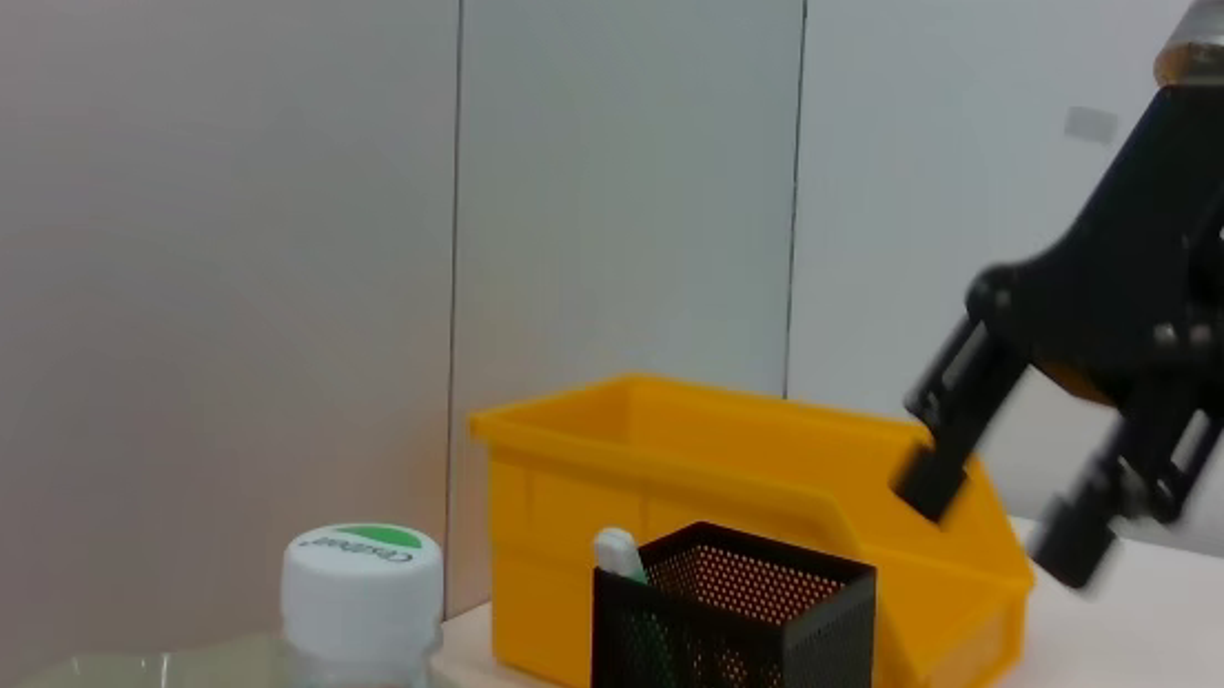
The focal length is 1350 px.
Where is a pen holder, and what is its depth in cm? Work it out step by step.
Pixel: (743, 644)
Endpoints: (595, 634), (872, 634)
Apparent span = 872 - 595 = 277 px
Physical span ≈ 9.5 cm
Depth = focal length * physical span / apparent span = 1350 * 9.5 / 277 = 46.3 cm
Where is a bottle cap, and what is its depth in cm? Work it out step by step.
Pixel: (364, 584)
Endpoints: (282, 593), (442, 593)
Apparent span = 442 - 282 = 160 px
Physical span ≈ 3.0 cm
Depth = focal length * physical span / apparent span = 1350 * 3.0 / 160 = 25.3 cm
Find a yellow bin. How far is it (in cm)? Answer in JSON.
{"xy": [732, 478], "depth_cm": 53.5}
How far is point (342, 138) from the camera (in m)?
0.594
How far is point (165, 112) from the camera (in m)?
0.513
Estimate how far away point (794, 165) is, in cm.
100.6
